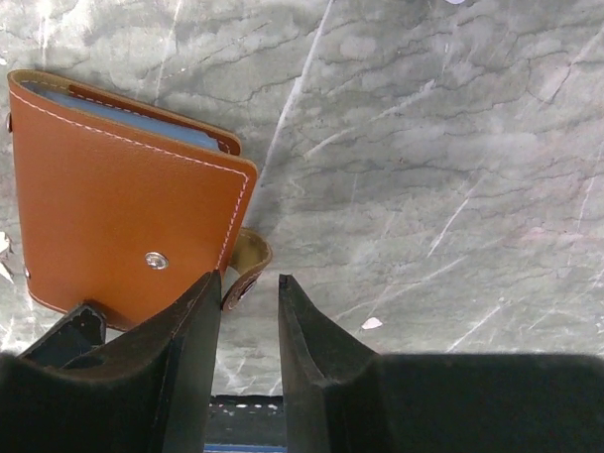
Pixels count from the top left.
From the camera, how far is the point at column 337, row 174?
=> 15.7 cm
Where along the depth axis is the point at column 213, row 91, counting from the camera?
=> 13.5 cm
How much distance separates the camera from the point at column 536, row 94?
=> 14.0 cm
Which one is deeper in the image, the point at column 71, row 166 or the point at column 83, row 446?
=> the point at column 71, row 166
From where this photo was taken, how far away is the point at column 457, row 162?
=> 15.5 cm
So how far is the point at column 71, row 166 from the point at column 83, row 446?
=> 10.7 cm
